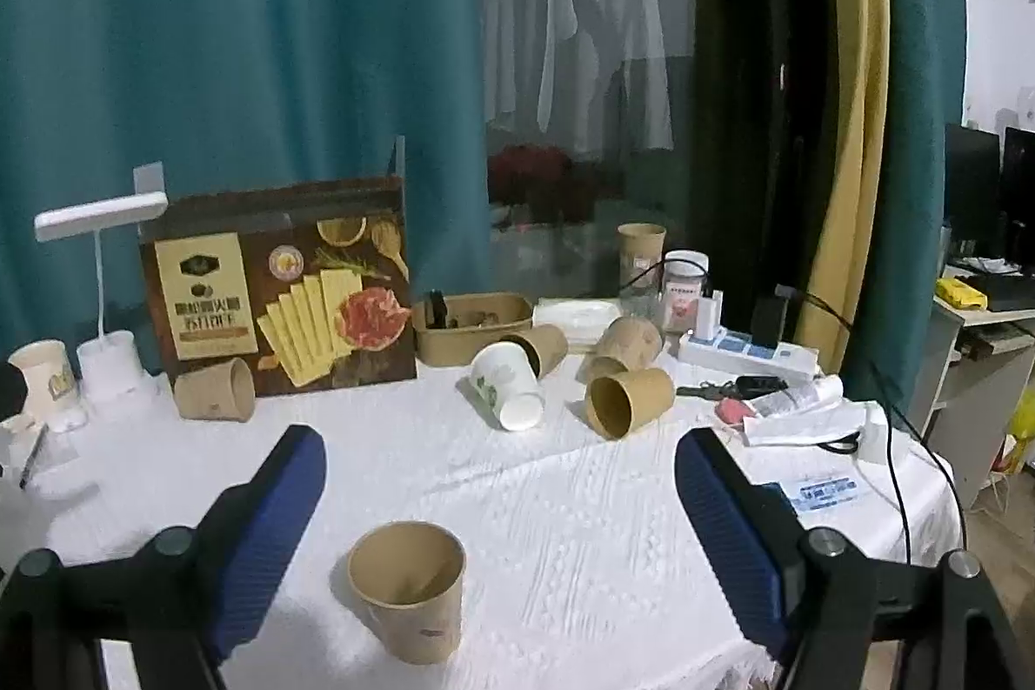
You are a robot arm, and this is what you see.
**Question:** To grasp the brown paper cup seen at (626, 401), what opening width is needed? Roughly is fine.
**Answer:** Best guess: 6 centimetres.

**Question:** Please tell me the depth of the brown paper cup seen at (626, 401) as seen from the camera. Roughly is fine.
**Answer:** It's 56 centimetres away.

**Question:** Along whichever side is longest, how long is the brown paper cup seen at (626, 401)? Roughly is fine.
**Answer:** Somewhere around 10 centimetres.

